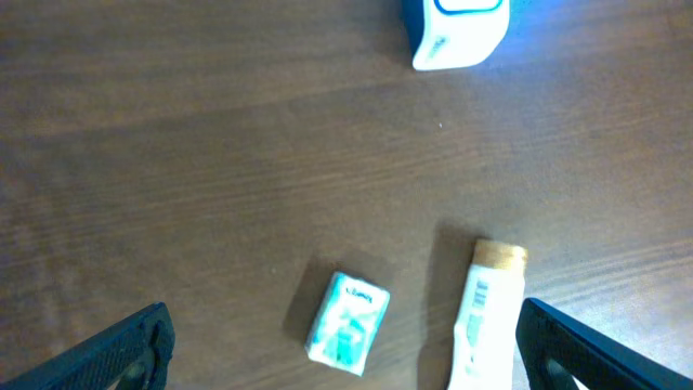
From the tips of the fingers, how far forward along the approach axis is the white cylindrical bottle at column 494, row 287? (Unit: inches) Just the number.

7.4

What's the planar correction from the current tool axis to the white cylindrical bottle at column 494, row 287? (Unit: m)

right by 0.138 and down by 0.150

